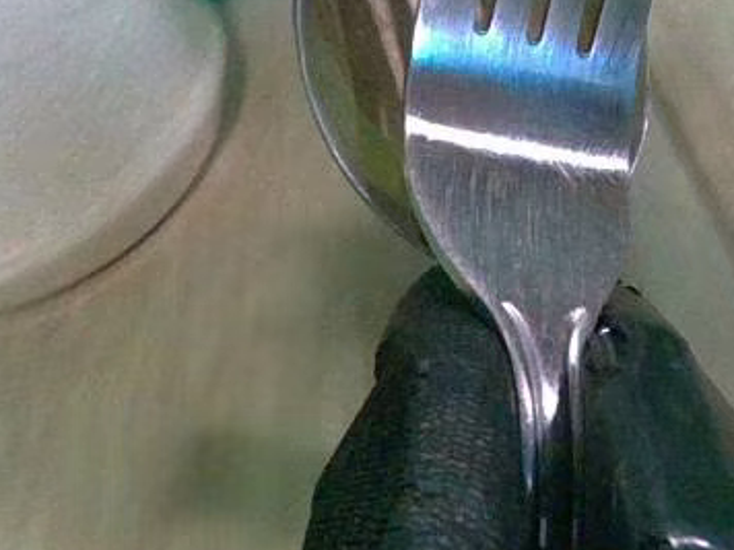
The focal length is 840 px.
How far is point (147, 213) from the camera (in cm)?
18.4
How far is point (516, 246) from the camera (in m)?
0.088
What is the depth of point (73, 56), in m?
0.161
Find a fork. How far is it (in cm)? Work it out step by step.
Location: (524, 95)
Edge pixels: (404, 141), (629, 183)
Size in the image = √((629 - 404)² + (183 - 141)²) = 229 px
Actual size ≈ 2.6 cm
Depth = focal length × actual size / size in the image = 840 × 2.6 / 229 = 9.5 cm
